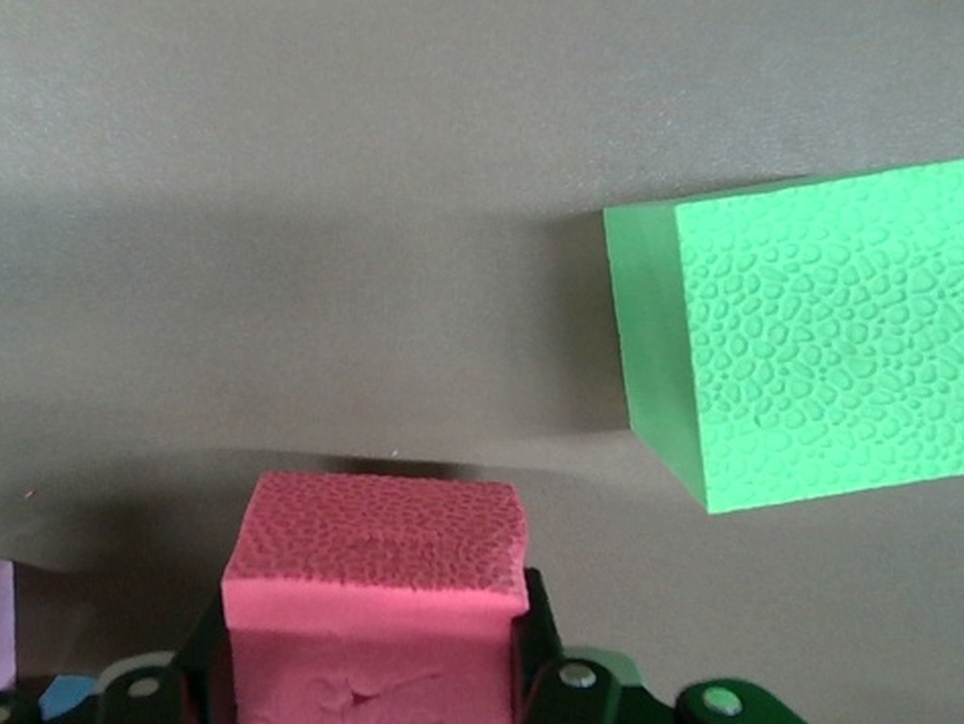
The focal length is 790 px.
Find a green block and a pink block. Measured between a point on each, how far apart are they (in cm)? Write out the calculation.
Green block: pixel (814, 326), depth: about 14.7 cm
Pink block: pixel (375, 590), depth: about 12.9 cm
Gap across the image: about 9.2 cm
Depth gap = 14.7 - 12.9 = 1.8 cm
Straight-line distance = sqrt(gap across the image^2 + depth gap^2) = sqrt(9.2^2 + 1.8^2) = 9.4 cm
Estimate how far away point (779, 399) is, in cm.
14.9
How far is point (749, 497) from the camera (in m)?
0.151
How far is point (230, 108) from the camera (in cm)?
20.0
